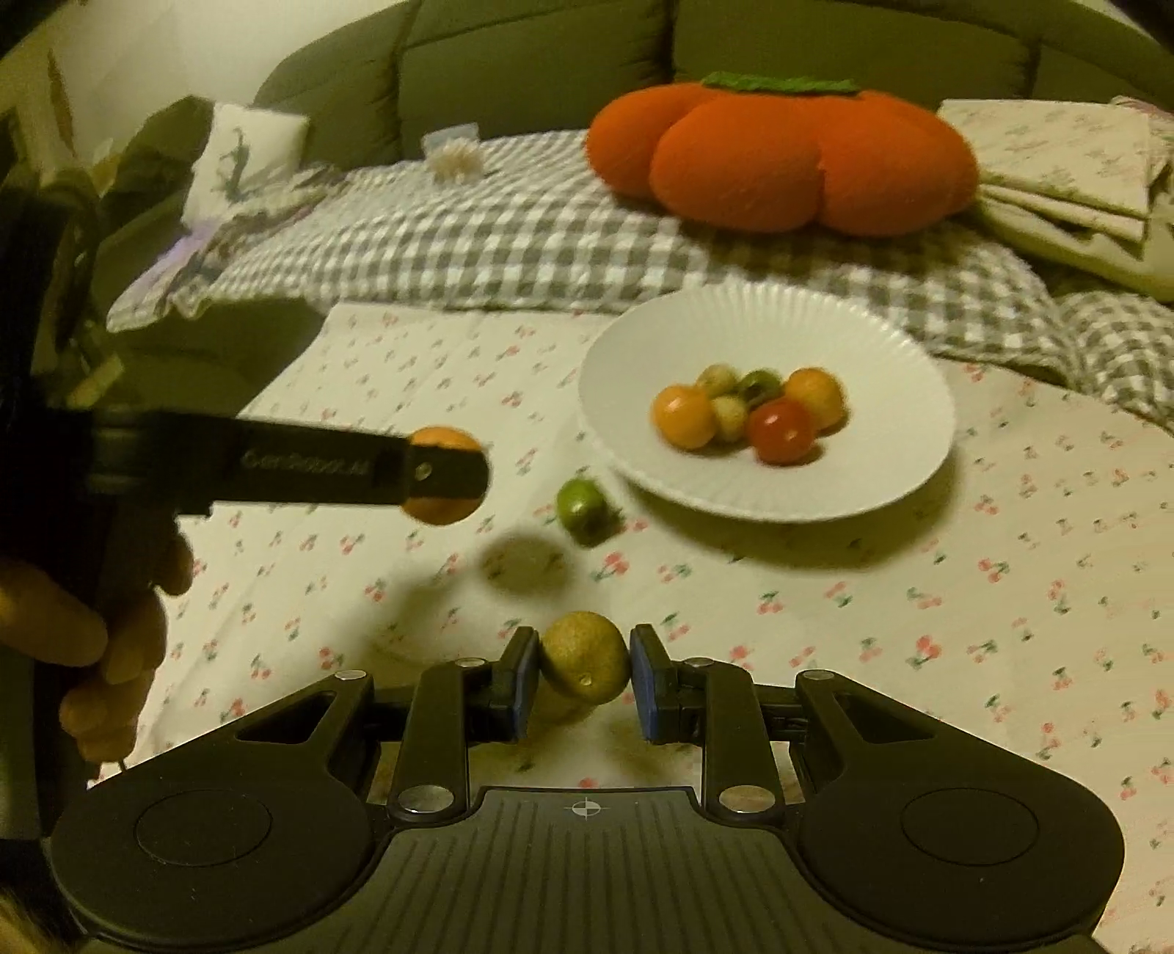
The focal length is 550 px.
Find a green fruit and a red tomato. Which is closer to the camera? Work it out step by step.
Green fruit: at (585, 664), depth ~ 12.6 cm
Red tomato: at (780, 428), depth ~ 26.1 cm
Comparison: 12.6 < 26.1
Closer to the camera: green fruit
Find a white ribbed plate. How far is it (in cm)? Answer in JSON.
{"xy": [894, 439], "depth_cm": 25.3}
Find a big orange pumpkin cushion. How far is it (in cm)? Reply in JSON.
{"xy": [866, 164], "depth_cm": 28.6}
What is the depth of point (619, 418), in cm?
28.5
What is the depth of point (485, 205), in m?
0.466
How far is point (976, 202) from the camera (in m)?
0.374
